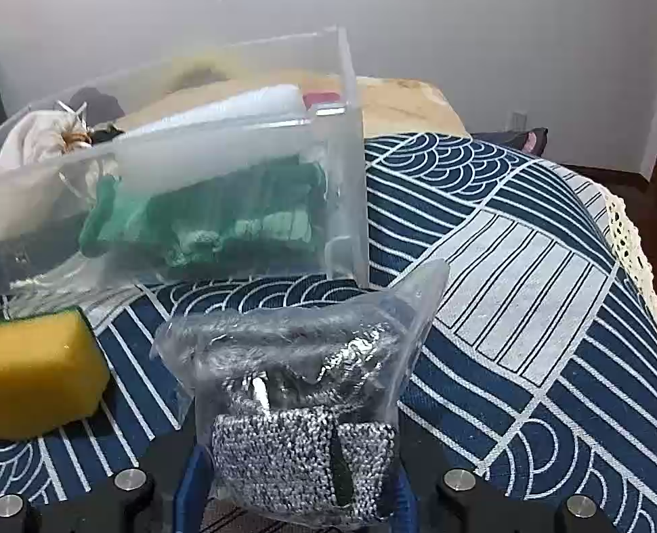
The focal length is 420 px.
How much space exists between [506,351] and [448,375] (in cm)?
2.4

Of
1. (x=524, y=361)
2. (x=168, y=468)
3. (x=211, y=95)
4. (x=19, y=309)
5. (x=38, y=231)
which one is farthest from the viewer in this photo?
(x=211, y=95)

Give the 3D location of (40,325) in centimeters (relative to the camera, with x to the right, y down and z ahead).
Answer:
(-10.2, 1.9, 12.2)

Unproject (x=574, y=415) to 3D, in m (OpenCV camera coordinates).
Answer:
(0.083, 0.047, 0.116)

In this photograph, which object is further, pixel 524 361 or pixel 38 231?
pixel 38 231

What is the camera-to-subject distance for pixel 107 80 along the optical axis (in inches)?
10.09

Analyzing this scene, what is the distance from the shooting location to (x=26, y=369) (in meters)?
0.110

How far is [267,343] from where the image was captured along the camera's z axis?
0.104m

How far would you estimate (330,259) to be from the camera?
0.165 meters

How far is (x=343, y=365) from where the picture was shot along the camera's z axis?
95 mm

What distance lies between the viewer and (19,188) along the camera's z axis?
0.138 meters

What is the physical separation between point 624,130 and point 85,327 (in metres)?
2.282

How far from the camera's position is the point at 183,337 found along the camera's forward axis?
116 millimetres

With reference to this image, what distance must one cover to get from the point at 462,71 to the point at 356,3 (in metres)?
0.487

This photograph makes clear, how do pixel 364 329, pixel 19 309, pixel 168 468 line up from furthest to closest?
pixel 19 309, pixel 364 329, pixel 168 468

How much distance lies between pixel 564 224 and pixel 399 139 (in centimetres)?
12.2

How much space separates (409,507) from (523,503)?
0.025 metres

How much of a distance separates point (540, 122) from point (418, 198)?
177.6 cm

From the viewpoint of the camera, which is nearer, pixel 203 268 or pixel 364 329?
pixel 364 329

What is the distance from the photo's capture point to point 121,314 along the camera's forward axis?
0.544ft

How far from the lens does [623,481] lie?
97 mm

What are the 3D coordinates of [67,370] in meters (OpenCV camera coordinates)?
(-0.086, 0.033, 0.116)

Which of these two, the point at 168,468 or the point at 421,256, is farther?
the point at 421,256
